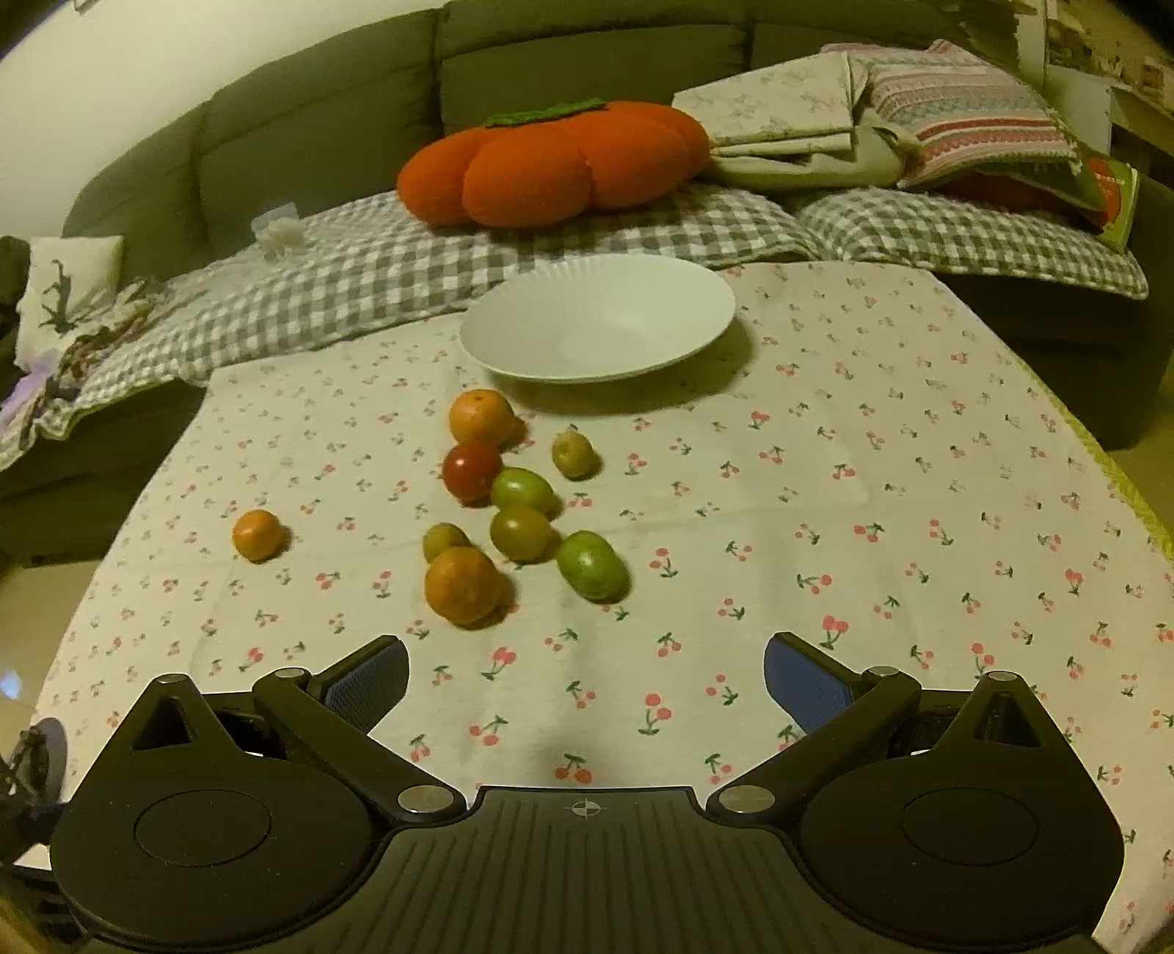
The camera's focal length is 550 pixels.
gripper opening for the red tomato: 33 mm
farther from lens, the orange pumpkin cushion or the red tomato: the orange pumpkin cushion
